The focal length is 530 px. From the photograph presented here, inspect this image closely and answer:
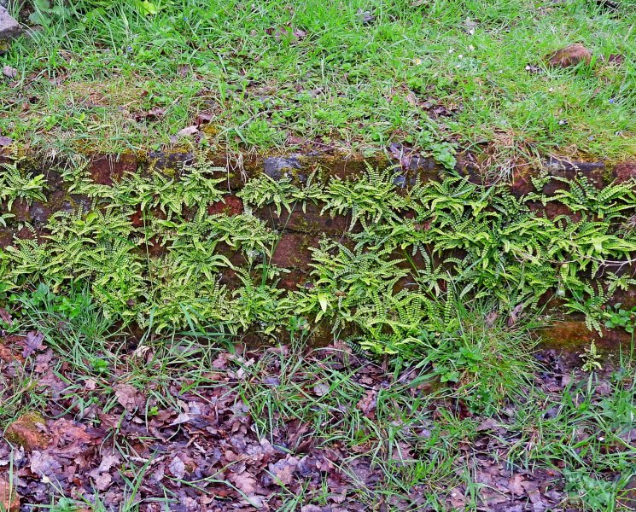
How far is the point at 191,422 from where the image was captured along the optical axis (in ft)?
9.73

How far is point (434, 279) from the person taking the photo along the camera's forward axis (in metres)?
3.24

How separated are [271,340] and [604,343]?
2.03m

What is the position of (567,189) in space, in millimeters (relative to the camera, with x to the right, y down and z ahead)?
(1455, -391, 3082)

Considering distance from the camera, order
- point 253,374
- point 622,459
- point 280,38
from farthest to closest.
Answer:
point 280,38, point 253,374, point 622,459

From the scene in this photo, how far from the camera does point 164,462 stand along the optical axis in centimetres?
277

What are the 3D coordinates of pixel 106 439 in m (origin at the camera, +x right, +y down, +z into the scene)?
(-1.13, 0.98, 2.82)

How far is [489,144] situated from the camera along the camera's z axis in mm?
3188

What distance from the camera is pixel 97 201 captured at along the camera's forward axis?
132 inches

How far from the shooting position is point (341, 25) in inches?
160

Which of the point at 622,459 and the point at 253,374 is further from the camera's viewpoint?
the point at 253,374

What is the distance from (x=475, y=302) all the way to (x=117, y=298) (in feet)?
7.41

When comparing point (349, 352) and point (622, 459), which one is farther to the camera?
point (349, 352)

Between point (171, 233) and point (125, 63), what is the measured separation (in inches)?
56.4

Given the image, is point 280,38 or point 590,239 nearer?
point 590,239

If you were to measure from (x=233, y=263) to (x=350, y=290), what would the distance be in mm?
763

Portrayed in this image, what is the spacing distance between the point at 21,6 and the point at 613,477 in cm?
519

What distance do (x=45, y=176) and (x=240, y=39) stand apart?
176 centimetres

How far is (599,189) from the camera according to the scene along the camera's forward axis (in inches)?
120

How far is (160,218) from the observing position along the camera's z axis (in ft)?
11.0

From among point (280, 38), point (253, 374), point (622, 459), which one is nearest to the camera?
point (622, 459)

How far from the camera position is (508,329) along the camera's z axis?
320 cm

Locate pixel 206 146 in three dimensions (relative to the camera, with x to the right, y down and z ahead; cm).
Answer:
(-69, -68, 327)
